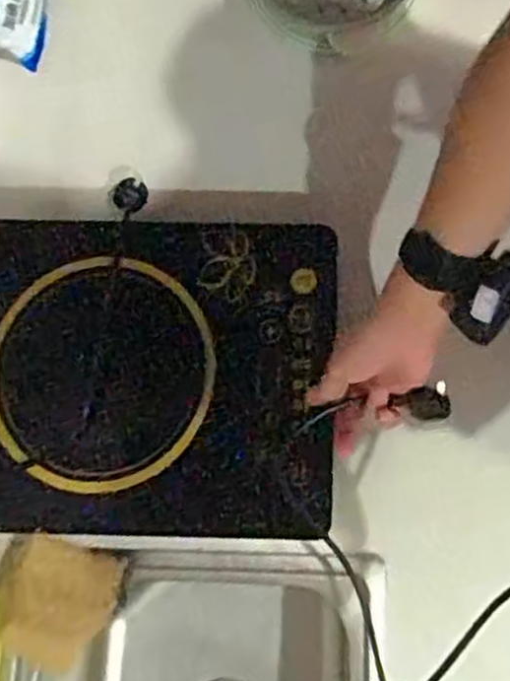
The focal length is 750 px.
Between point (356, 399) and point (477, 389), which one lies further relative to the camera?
point (477, 389)

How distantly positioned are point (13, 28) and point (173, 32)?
16.8 cm

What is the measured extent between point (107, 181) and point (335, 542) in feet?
1.381

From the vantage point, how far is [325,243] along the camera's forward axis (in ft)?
2.279

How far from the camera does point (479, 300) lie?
21.07 inches

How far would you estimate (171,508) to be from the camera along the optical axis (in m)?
0.699

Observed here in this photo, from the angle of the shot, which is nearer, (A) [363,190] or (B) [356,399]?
(B) [356,399]

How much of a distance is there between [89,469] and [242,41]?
457 mm

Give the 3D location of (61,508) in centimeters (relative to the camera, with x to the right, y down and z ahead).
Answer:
(-16.3, 13.7, 70.5)

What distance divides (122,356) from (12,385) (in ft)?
0.326

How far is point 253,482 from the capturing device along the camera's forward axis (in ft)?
2.270

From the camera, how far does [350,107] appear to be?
73.2 centimetres

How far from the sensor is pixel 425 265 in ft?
1.856

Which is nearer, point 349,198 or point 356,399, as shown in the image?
point 356,399

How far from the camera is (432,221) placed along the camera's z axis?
21.23 inches

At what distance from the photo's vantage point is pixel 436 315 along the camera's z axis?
0.578m

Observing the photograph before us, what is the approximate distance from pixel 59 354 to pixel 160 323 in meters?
0.095

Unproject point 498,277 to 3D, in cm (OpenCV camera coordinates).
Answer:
(17.9, -4.6, 53.4)

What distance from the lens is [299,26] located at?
0.726m

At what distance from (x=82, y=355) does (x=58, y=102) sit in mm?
281

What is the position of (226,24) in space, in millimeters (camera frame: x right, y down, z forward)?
(-32, -344, 776)
